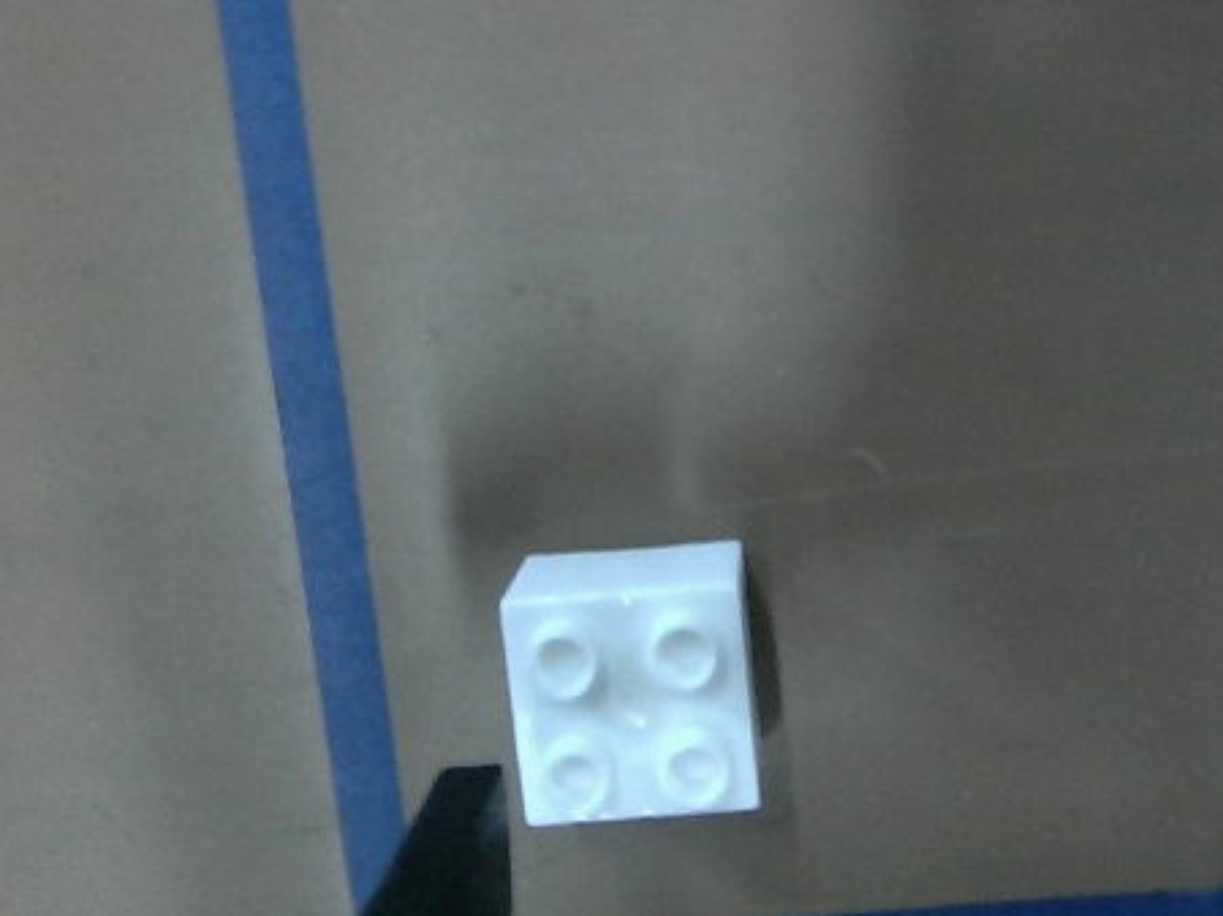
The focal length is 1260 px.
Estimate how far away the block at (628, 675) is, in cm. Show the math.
Physical size ≈ 3.6 cm
Edges: (619, 552), (639, 817)
Size in the image = √((639 − 619)² + (817 − 552)²) = 266 px
Depth = focal length × physical size ÷ size in the image = 1260 × 3.6 ÷ 266 = 17.1 cm
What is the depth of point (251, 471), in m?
0.185
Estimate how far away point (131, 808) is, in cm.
19.3
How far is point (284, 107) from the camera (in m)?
0.177
